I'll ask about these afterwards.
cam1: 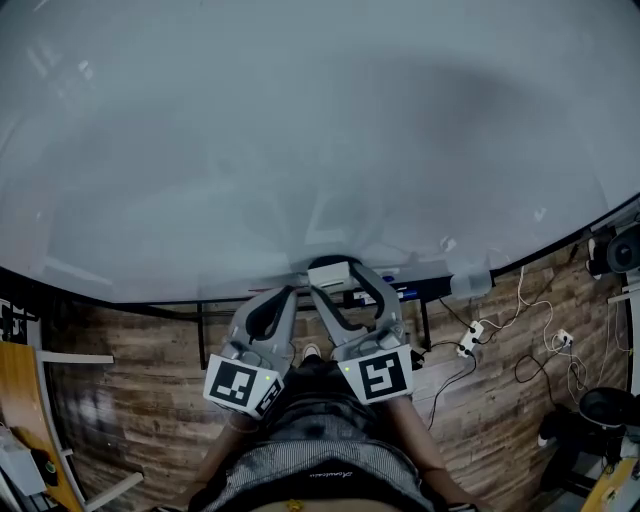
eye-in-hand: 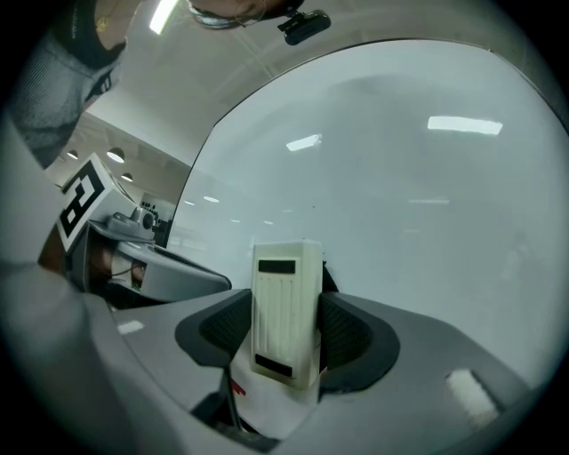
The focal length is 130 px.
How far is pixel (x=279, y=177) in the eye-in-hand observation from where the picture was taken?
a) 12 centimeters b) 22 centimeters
b) 22 centimeters
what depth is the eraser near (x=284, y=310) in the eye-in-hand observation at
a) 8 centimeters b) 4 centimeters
a) 8 centimeters
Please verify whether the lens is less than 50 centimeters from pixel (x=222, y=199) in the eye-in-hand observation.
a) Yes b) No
a) Yes
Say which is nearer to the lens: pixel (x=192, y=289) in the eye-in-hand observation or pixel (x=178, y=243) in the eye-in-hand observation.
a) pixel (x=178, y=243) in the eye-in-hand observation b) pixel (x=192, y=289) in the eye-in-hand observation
b) pixel (x=192, y=289) in the eye-in-hand observation
